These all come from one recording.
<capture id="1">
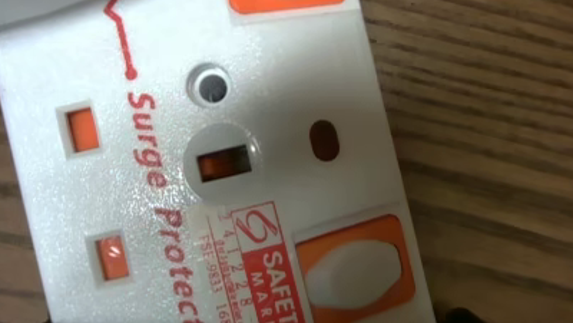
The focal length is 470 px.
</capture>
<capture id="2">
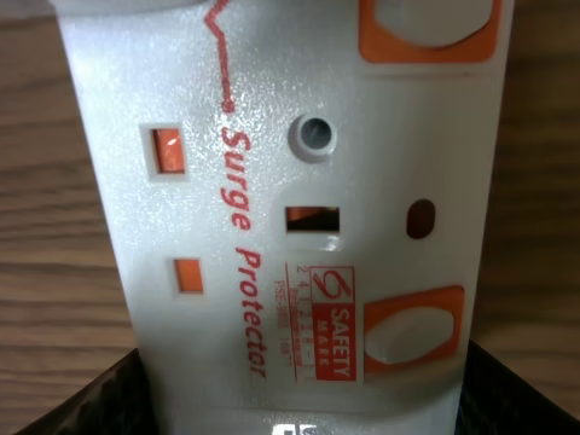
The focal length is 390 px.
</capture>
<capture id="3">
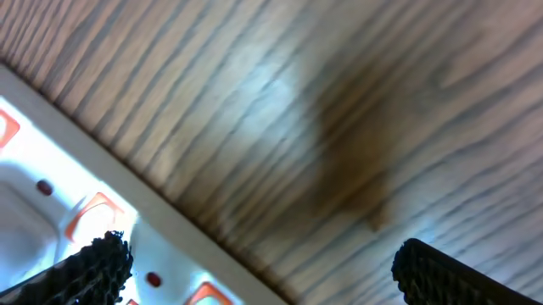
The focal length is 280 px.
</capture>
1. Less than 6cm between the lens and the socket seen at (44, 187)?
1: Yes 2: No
2
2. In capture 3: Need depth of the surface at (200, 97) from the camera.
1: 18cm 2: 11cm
2
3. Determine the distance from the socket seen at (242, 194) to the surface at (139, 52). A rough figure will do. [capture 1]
3cm
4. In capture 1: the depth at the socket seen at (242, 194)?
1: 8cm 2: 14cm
1
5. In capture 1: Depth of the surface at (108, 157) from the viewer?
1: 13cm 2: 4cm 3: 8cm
3
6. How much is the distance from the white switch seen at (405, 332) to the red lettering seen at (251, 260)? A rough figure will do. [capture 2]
3cm
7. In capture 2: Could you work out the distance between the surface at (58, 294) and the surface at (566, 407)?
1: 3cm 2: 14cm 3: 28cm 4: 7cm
2
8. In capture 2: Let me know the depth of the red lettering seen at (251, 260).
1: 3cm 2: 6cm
2
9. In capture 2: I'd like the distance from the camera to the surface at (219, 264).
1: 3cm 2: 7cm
2
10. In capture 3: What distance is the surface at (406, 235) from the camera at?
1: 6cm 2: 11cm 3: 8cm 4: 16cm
2
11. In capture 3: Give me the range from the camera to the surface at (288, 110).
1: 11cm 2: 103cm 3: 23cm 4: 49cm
1
